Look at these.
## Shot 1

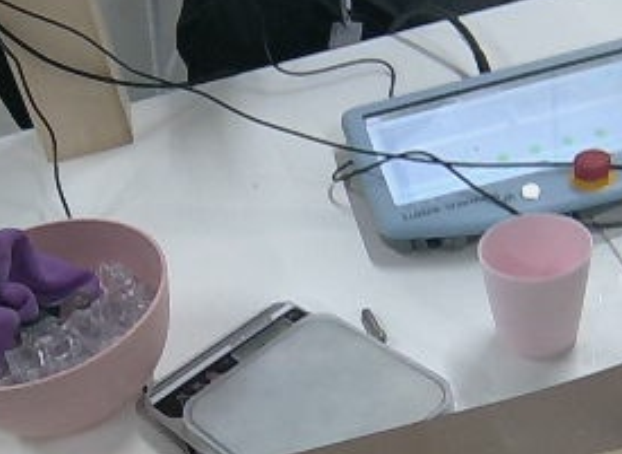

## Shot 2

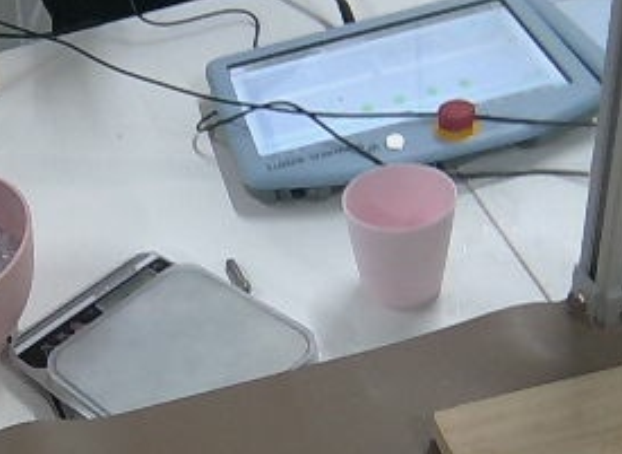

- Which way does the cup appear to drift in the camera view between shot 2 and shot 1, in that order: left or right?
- right
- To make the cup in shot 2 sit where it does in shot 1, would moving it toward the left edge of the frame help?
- no
